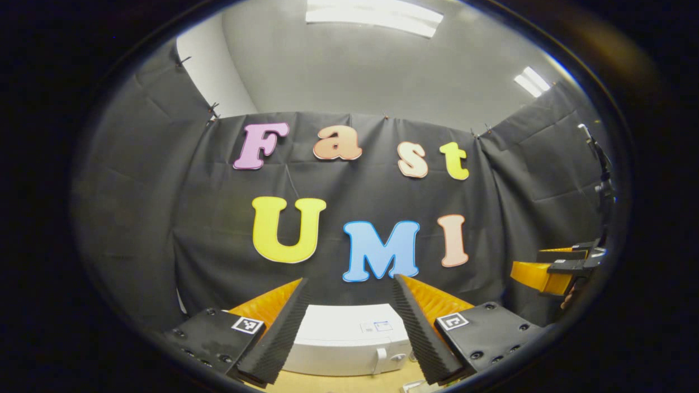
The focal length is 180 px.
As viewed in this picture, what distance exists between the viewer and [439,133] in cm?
112.1

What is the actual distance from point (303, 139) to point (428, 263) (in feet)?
3.279

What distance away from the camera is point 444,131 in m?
1.142

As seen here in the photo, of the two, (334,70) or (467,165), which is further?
(334,70)

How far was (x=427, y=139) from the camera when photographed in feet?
3.516

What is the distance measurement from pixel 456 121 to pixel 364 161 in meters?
2.432

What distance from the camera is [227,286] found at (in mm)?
579

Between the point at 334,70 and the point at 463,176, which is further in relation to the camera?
the point at 334,70

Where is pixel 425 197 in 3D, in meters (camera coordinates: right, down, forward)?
(0.403, 0.003, 0.892)

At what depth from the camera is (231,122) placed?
0.945 m

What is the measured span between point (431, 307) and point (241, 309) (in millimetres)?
125

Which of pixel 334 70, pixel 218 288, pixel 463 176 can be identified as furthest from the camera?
pixel 334 70

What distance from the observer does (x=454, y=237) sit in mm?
803

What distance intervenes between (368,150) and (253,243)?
0.798 metres

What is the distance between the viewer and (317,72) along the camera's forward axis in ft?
5.611

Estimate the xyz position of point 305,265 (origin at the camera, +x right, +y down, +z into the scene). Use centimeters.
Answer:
(-18.7, 33.6, 69.5)

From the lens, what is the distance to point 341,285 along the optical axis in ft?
2.252

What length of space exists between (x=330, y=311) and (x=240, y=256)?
1.532 ft

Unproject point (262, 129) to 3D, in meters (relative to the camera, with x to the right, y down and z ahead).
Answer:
(-0.537, -0.473, 0.944)

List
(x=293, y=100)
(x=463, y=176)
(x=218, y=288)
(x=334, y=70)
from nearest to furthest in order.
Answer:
1. (x=218, y=288)
2. (x=463, y=176)
3. (x=334, y=70)
4. (x=293, y=100)

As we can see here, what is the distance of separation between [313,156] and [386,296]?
34.18 inches

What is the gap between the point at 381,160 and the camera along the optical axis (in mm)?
947

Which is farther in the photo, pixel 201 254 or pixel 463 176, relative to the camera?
pixel 463 176
